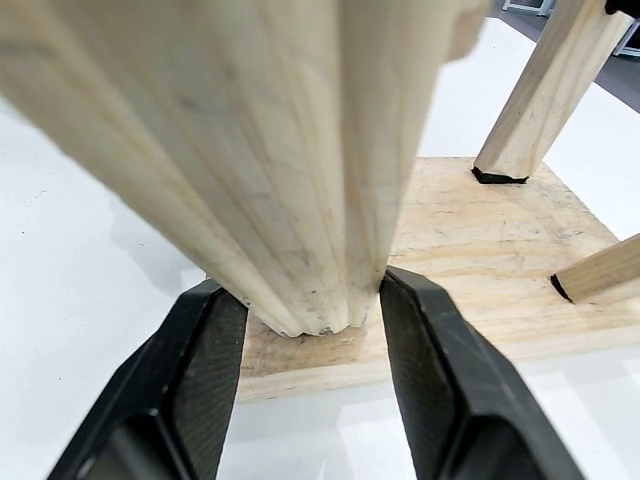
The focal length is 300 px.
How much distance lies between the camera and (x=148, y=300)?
14.3 centimetres

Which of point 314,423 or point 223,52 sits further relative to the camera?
point 314,423

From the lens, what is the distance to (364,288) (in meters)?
0.09

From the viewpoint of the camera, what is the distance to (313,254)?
0.209ft

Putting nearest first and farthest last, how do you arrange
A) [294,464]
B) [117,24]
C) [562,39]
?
[117,24] → [294,464] → [562,39]

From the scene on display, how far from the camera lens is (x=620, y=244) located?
12.0 cm

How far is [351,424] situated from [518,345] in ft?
0.25

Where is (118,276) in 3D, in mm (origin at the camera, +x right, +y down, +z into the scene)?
(-98, 8, 151)

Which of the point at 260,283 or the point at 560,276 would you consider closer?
the point at 260,283

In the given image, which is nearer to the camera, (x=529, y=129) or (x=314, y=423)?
(x=314, y=423)

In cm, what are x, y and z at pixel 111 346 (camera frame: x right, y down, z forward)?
(-8.7, 3.7, 12.9)

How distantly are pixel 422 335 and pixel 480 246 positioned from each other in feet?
0.36

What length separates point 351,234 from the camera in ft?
0.21

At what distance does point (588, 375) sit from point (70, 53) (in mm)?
189

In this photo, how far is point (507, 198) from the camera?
181mm

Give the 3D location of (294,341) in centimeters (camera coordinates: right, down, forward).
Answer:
(-0.9, 3.1, 11.5)

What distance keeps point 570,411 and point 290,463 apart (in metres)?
0.11

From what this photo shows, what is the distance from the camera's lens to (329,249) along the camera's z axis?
6.4cm

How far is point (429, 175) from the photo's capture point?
191 mm

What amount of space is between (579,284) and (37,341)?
23.6cm

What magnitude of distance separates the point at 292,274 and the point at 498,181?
0.17 metres

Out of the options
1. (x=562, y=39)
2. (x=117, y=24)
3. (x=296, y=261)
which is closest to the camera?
(x=117, y=24)

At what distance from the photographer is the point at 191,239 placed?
0.05 meters
